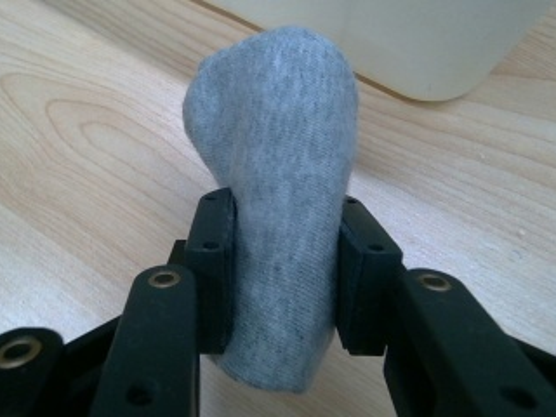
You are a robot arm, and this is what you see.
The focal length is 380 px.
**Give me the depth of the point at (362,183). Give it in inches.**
about 6.1 in

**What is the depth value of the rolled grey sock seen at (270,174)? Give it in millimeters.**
about 84 mm

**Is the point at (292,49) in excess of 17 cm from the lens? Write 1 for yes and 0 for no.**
0

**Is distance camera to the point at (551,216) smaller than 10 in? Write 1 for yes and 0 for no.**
1

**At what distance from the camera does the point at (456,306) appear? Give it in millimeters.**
about 64 mm

